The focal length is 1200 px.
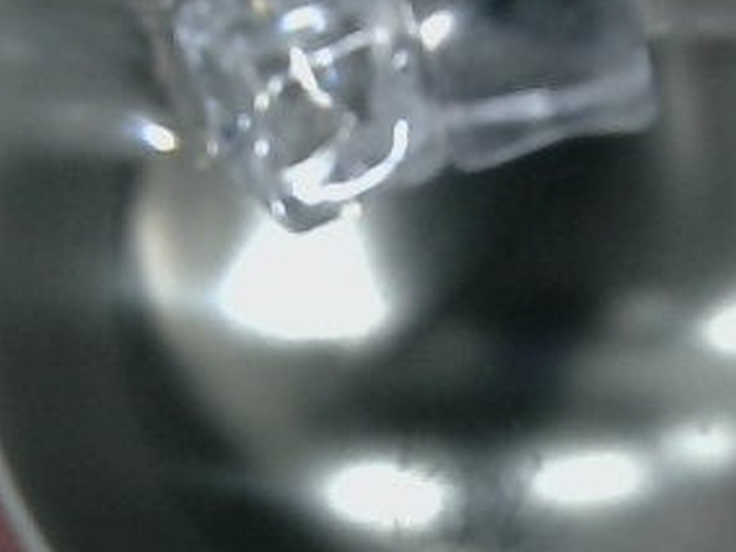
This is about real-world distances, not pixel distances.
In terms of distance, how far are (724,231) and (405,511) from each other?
0.136ft

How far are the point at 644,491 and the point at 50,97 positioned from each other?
2.57 inches

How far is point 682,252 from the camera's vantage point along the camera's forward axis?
0.384ft

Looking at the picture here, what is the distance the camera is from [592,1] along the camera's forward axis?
11.2cm

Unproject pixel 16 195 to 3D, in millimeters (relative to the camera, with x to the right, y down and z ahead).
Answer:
(-30, -7, 105)

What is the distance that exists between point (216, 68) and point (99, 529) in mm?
42

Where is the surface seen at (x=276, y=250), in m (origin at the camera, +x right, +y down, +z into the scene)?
(-0.009, -0.002, 0.115)

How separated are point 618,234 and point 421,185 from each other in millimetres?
20

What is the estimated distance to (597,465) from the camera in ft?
0.375

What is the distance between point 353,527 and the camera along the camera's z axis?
111 mm

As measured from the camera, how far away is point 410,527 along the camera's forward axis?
0.112 m

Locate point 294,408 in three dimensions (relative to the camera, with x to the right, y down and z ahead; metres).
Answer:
(-0.007, 0.013, 0.114)

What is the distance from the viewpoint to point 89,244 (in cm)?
10.9

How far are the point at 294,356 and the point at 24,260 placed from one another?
0.086 ft

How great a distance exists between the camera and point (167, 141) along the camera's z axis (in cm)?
11.2

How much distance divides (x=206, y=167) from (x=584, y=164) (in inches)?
1.43

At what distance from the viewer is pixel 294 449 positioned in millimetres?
113

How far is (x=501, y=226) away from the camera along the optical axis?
0.117 metres
